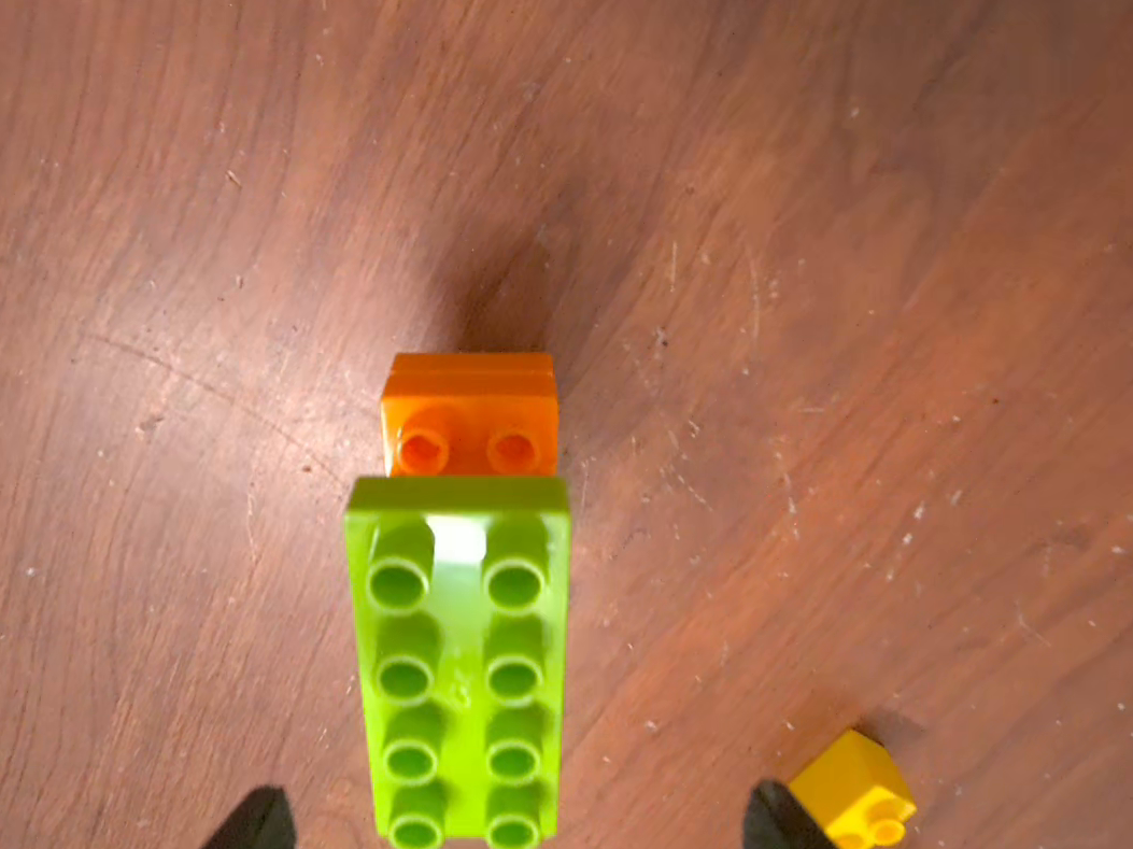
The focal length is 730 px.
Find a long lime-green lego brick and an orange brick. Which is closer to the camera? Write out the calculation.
Long lime-green lego brick: pixel (461, 545), depth: about 9.9 cm
Orange brick: pixel (467, 410), depth: about 12.7 cm
Compare the depths: 9.9 < 12.7
Answer: long lime-green lego brick
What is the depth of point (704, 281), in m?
0.161
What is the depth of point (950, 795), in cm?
22.9
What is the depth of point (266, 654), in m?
0.204
